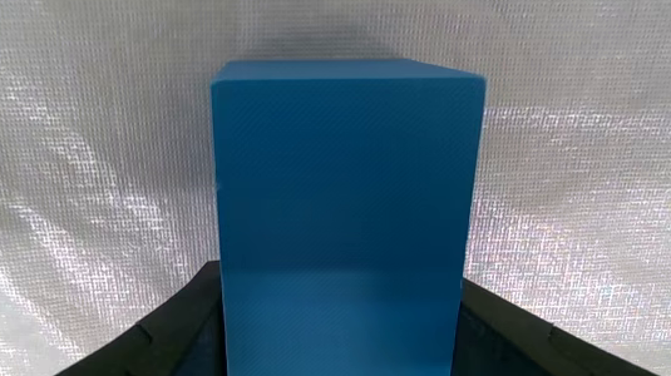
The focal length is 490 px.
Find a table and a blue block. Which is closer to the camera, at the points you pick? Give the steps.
Table: pixel (19, 87), depth ≈ 10.9 cm
Blue block: pixel (344, 275), depth ≈ 7.8 cm
Comparison: 7.8 < 10.9
Closer to the camera: blue block
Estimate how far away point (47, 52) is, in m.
0.107
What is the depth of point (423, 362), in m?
0.083
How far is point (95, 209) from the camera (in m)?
0.120
